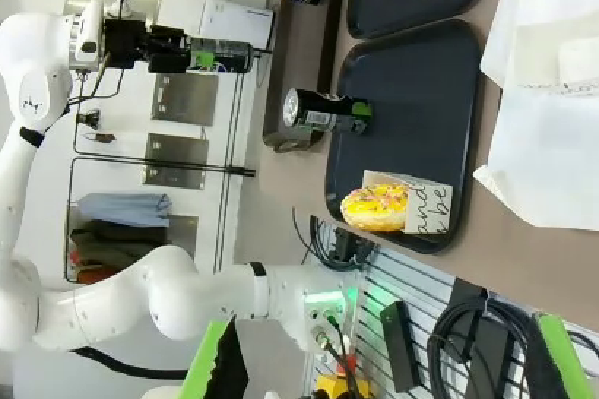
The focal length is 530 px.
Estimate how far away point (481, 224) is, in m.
0.513
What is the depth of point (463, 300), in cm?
72.3
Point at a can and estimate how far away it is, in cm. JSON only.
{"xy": [307, 110], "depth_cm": 68.4}
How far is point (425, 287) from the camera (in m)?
0.832
